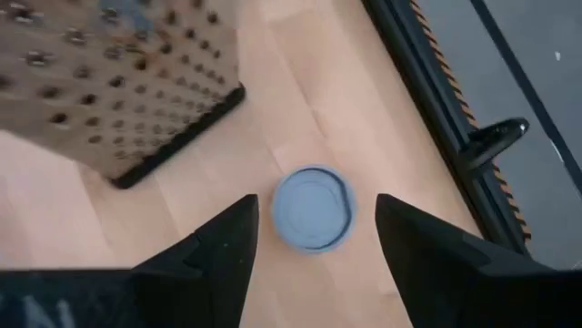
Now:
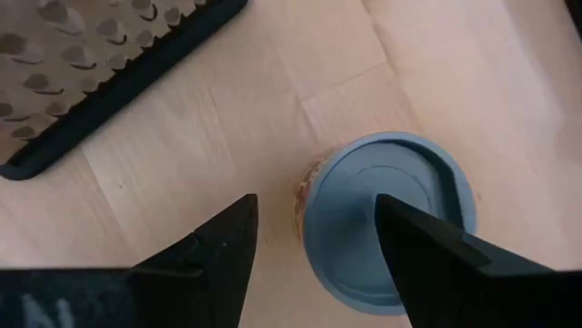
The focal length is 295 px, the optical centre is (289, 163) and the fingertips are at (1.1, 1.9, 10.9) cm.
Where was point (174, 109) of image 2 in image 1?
[204, 154]
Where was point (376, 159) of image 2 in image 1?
[307, 178]
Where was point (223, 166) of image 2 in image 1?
[229, 185]
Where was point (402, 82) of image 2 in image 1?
[327, 141]
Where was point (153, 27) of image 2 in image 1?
[191, 113]
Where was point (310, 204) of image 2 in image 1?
[275, 200]
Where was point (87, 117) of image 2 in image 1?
[157, 157]
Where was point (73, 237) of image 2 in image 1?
[147, 223]
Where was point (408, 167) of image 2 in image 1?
[324, 182]
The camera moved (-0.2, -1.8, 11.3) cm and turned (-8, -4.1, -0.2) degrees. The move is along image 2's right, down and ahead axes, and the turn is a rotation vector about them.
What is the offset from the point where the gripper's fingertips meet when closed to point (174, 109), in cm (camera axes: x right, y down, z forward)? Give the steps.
Match in image 1: (204, 154)
Lens distortion: small
With the camera's turn undone = (204, 154) rotated by (8, 4.1, 0.2) degrees = (226, 113)
Parallax in x = 226 − 174 = 52 px
Pixels from centre = 226 − 289 = -63 px
Depth = (focal length × move right − pixels from centre × move ahead) ÷ parallax = (295 × (-0.2) − (-63) × 11.3) ÷ 52 = (-59 − (-711.9)) ÷ 52 = 652.9 ÷ 52 = 12.6 cm
Right of the camera = (x − centre x) × depth ÷ focal length = (174 − 289) × 12.6 ÷ 295 = -4.9 cm
Down from the camera = (y − centre y) × depth ÷ focal length = (109 − 163) × 12.6 ÷ 295 = -2.3 cm
From the fingertips = (right, down, depth) − fingertips = (-4.9, -2.3, 12.6) − (1.1, 1.9, 10.9) = (-6.0, -4.2, 1.7) cm
If I closed now, would that point be between the fingertips? no
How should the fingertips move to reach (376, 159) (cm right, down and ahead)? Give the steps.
Match in image 1: (307, 178)
Lens distortion: small
With the camera's turn undone = (307, 178) rotated by (8, 4.1, 0.2) degrees = (328, 137)
Parallax in x = 328 − 376 = -48 px
Pixels from centre = 328 − 289 = 39 px
Depth = (focal length × move right − pixels from centre × move ahead) ÷ parallax = (295 × (-0.2) − 39 × 11.3) ÷ (-48) = (-59 − 440.7) ÷ (-48) = -499.7 ÷ (-48) = 10.4 cm
Right of the camera = (x − centre x) × depth ÷ focal length = (376 − 289) × 10.4 ÷ 295 = 3.1 cm
Down from the camera = (y − centre y) × depth ÷ focal length = (159 − 163) × 10.4 ÷ 295 = -0.1 cm
From the fingertips = (right, down, depth) − fingertips = (3.1, -0.1, 10.4) − (1.1, 1.9, 10.9) = (2.0, -2.0, -0.5) cm
If I closed now, would that point be between the fingertips? no
